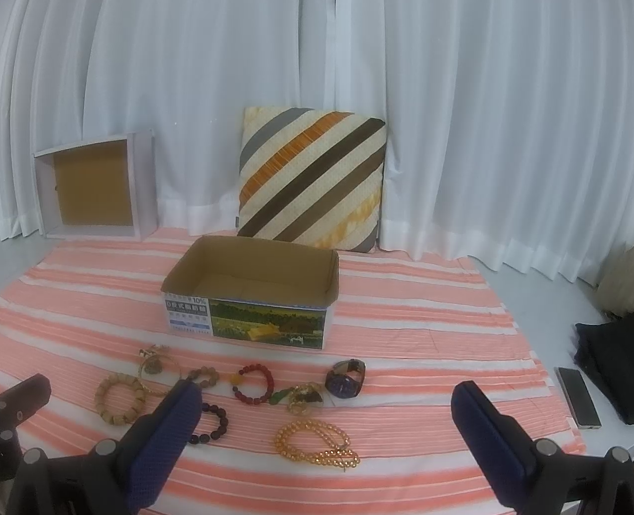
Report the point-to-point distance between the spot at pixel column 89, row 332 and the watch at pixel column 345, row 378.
0.457 metres
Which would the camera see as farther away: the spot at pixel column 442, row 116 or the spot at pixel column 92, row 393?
the spot at pixel column 442, row 116
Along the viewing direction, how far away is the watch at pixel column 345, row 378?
0.388 metres
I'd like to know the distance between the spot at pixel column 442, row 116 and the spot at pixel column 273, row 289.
0.581 metres
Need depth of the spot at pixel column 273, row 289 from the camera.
0.609 metres
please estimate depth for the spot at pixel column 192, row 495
0.235 metres
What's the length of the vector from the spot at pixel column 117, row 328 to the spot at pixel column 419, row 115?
0.830 metres
